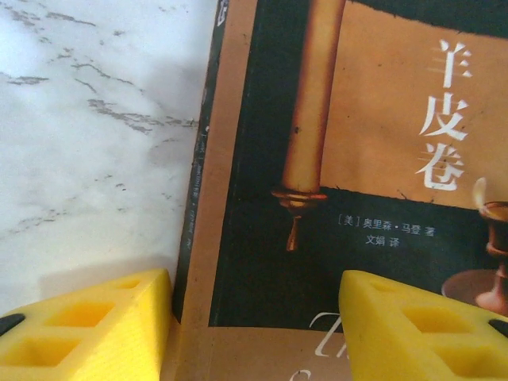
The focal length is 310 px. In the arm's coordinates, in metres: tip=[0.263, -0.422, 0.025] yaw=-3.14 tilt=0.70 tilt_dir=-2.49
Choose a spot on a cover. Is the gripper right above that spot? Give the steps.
Cover: pixel (373, 135)
Spot straight below the gripper: (256, 285)
Gap right in the image ≈ 0.035 m
Gap up in the image ≈ 0.046 m
Image right, in the arm's axes = (cos(yaw), sin(yaw)) = (cos(-3.14), sin(-3.14)) = (-1.000, -0.002)
Image up, in the arm's axes = (-sin(yaw), cos(yaw)) = (0.002, -1.000)
Move = gap right · image right + gap up · image up = 0.035 · (-1.000, -0.002) + 0.046 · (0.002, -1.000) = (-0.035, -0.046) m
Target = tip + move = (0.263, -0.422) + (-0.035, -0.046) = (0.228, -0.468) m
Distance to move = √((-0.035)² + (-0.046)²) = 0.058 m
Lined up (within 0.02 m)? 0.058 ≥ 0.02, so no
